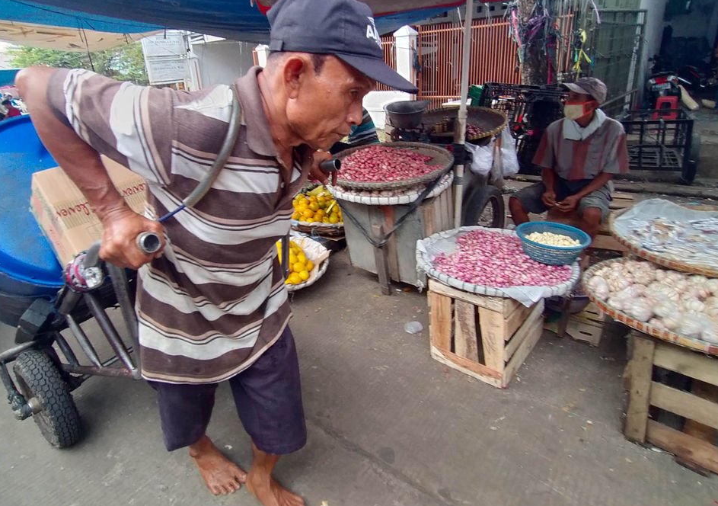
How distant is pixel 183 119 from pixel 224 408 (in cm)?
211

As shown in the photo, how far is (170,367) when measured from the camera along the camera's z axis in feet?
5.29

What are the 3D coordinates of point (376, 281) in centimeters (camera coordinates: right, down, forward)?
(17, 28, 411)

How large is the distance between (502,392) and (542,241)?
1.05 meters

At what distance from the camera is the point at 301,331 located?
11.2 ft

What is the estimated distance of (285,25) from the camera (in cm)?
116

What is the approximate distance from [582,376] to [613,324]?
0.73 meters

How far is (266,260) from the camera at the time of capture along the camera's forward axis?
5.31 ft

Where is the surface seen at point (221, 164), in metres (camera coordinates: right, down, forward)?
(-0.40, -0.25, 1.22)

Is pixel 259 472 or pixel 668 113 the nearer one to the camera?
pixel 259 472

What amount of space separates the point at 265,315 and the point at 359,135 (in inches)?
140

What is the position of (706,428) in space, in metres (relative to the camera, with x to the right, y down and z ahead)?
(1.71, 0.86, 2.09)

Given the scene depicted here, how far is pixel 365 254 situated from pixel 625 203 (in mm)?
2658

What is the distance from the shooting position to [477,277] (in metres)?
2.64

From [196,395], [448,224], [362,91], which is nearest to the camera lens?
[362,91]

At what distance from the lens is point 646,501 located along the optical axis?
1973 mm

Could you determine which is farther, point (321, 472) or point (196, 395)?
point (321, 472)

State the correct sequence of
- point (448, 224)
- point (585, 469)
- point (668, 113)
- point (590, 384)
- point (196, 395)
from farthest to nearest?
point (668, 113) → point (448, 224) → point (590, 384) → point (585, 469) → point (196, 395)

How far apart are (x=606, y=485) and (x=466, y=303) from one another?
1.13m

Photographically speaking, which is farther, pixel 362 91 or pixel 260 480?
pixel 260 480

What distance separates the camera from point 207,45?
17.8 metres

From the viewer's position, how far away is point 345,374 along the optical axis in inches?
115

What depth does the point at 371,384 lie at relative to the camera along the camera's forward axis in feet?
9.23
